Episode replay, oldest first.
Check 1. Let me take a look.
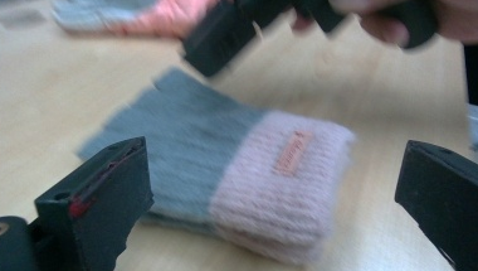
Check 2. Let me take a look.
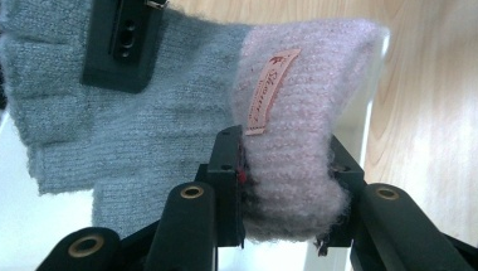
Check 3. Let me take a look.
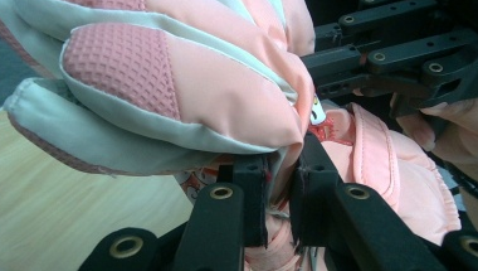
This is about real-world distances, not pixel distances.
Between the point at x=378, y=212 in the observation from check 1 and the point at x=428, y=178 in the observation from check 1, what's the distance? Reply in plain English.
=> I'd say 3.3 inches.
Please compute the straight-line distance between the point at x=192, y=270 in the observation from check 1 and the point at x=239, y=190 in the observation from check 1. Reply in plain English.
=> About 1.7 inches, straight-line.
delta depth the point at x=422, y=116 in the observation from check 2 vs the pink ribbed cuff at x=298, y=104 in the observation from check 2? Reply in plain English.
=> The point at x=422, y=116 in the observation from check 2 is 7.0 inches farther back.
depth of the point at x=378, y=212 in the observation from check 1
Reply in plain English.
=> I'd say 6.0 inches.
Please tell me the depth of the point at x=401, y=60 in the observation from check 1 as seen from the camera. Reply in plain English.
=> That's 11.4 inches.
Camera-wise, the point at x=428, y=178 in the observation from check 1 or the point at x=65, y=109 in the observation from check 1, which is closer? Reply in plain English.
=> It's the point at x=428, y=178 in the observation from check 1.
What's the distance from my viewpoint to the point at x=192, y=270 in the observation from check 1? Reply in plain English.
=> Estimated at 5.1 inches.
